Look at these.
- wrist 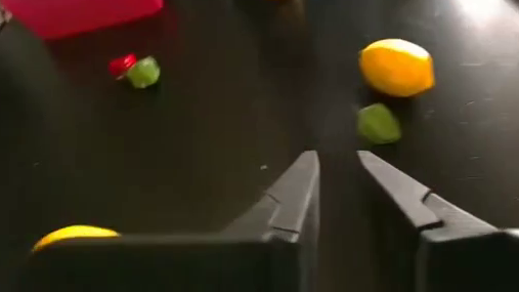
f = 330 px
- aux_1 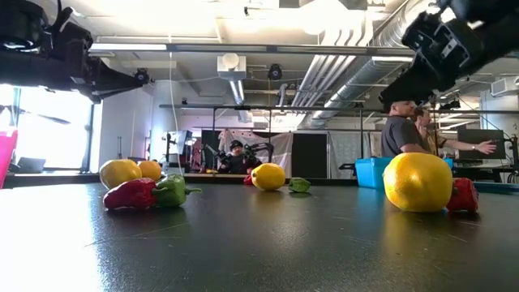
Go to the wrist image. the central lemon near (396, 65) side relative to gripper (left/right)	right
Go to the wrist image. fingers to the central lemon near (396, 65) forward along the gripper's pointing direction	19.6 cm
